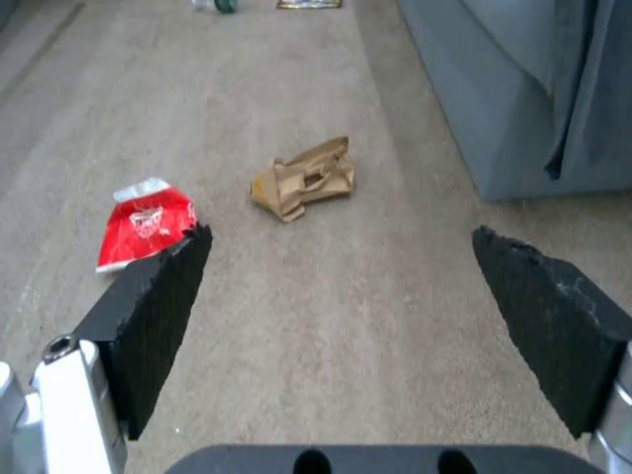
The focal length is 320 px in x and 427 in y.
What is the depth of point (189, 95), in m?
0.766
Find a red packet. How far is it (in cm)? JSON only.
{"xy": [145, 221], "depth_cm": 50.0}
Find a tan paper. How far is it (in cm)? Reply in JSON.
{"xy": [306, 180], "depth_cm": 52.8}
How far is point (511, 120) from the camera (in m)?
0.421
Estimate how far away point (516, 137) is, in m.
0.432
